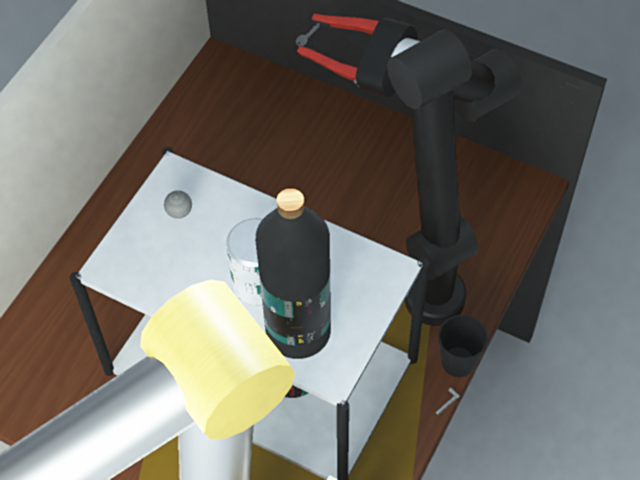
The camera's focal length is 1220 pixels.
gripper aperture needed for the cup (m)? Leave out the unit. 0.07
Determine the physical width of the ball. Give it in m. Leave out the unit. 0.04
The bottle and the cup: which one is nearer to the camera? bottle
